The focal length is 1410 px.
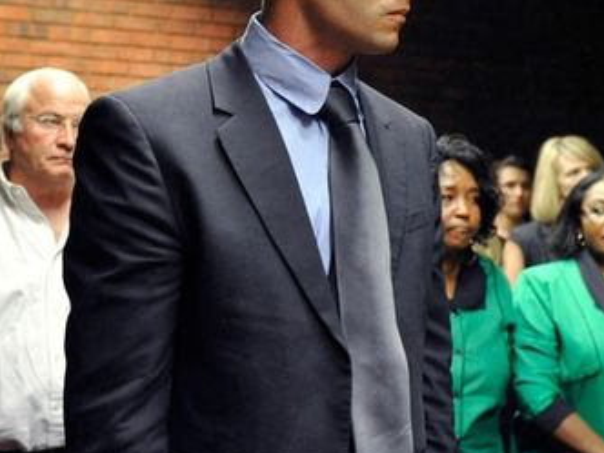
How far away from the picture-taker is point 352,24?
146cm

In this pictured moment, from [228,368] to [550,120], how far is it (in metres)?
6.14

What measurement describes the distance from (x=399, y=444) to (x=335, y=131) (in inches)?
13.5

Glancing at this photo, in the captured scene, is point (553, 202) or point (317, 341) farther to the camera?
point (553, 202)

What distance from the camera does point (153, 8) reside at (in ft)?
22.1

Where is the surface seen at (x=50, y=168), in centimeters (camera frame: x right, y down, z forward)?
(-48, -11, 268)

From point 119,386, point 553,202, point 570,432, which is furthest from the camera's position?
point 553,202

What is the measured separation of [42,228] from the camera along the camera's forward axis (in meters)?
2.69

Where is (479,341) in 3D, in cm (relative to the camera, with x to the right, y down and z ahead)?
(39, 25, 312)

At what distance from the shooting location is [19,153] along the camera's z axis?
2714 mm

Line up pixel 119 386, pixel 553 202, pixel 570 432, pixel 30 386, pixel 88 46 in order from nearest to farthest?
pixel 119 386
pixel 30 386
pixel 570 432
pixel 553 202
pixel 88 46

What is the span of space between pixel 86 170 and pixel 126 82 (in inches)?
211

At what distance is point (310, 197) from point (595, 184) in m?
1.93

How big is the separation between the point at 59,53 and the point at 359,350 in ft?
17.5

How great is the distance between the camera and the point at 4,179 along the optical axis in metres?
2.70

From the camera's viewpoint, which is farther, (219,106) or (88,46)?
(88,46)

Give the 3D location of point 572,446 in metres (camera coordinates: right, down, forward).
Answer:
(0.58, 0.47, 3.02)

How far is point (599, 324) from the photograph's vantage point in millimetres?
3090

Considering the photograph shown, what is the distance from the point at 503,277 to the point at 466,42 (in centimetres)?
415

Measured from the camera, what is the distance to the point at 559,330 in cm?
311

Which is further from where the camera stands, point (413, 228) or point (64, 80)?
point (64, 80)

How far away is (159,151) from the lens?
141cm

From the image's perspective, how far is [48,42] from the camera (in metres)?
6.57
